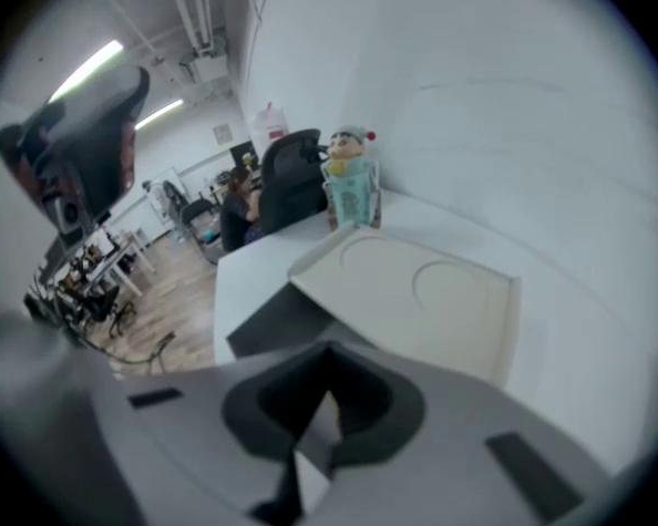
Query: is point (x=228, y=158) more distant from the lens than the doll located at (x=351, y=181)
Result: yes
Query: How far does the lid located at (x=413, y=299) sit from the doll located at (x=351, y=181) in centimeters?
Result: 21.4
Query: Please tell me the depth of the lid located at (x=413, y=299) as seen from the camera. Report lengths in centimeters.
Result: 14.8
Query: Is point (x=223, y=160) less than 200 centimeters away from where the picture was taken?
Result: no
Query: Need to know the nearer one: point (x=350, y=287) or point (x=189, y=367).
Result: point (x=350, y=287)
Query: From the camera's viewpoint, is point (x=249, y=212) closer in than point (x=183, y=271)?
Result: yes
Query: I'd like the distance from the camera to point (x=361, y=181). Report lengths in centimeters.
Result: 26.5
